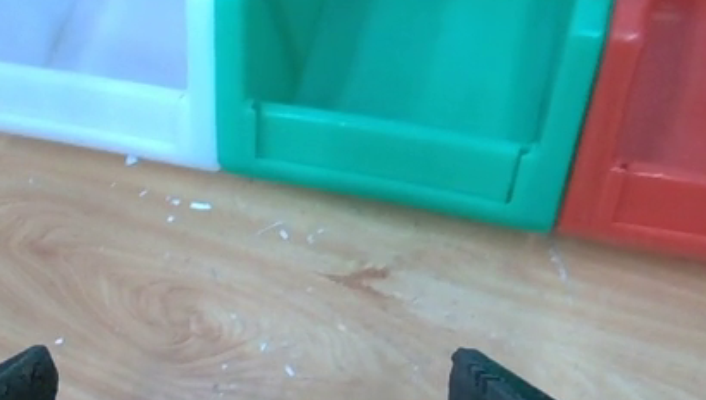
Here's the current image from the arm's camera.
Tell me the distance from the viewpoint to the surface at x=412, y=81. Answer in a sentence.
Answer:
Judging by eye, the surface at x=412, y=81 is 31.4 cm from the camera.
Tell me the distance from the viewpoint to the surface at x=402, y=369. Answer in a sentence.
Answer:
Judging by eye, the surface at x=402, y=369 is 26.6 cm from the camera.
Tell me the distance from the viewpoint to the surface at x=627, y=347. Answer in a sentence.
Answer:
Judging by eye, the surface at x=627, y=347 is 26.2 cm from the camera.
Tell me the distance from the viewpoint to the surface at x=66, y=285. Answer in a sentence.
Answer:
Judging by eye, the surface at x=66, y=285 is 29.4 cm from the camera.
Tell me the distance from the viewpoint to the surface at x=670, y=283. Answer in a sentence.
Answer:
Judging by eye, the surface at x=670, y=283 is 27.0 cm from the camera.
